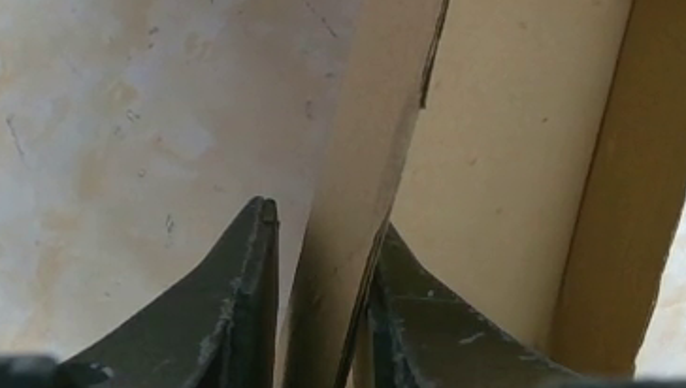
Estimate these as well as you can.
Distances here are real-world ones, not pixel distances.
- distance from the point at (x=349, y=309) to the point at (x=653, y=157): 204 millimeters
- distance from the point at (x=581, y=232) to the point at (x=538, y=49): 69 millimeters
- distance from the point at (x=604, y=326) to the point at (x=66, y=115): 197 millimeters
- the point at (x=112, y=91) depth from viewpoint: 258 millimeters
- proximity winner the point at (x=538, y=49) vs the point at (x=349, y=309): the point at (x=349, y=309)
